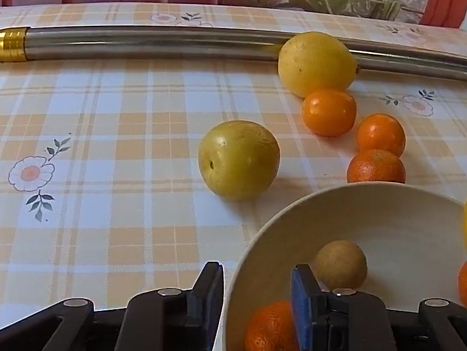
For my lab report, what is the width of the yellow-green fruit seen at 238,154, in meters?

About 0.045 meters, judging by the image.

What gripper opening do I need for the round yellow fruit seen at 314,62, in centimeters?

Roughly 6.0 centimeters.

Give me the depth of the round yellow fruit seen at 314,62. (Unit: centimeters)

It's about 30.9 centimeters away.

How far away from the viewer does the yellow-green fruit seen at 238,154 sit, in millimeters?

The camera is 229 millimeters from the yellow-green fruit seen at 238,154.

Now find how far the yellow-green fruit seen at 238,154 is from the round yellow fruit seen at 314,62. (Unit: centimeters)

Somewhere around 12.0 centimeters.

